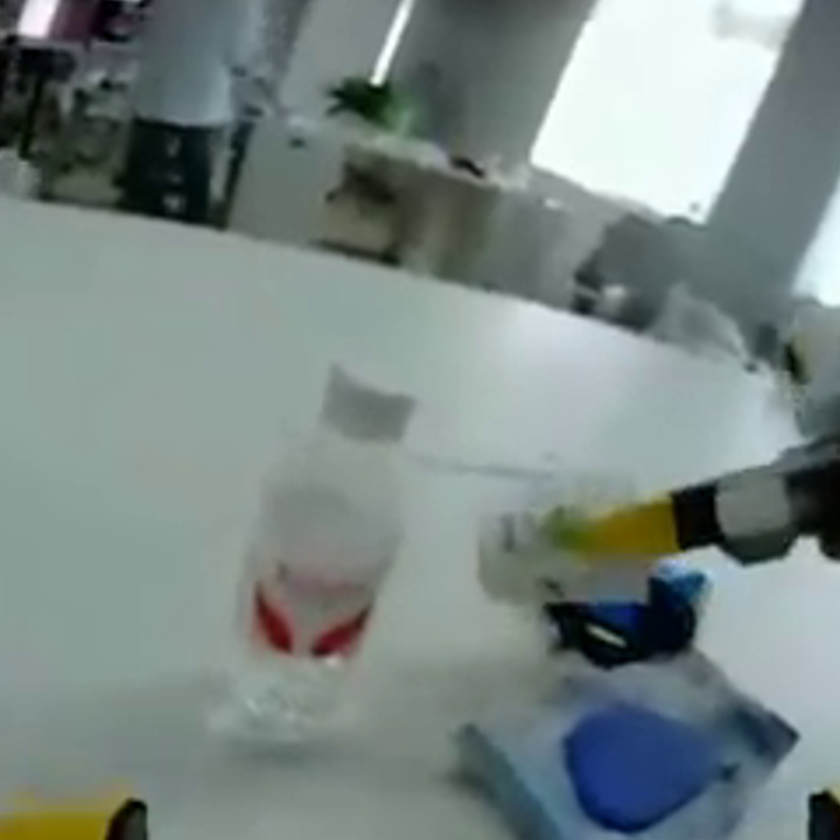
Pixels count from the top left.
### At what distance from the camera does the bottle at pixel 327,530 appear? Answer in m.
That's 0.264 metres.

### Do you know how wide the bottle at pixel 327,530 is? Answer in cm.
About 5.1 centimetres.

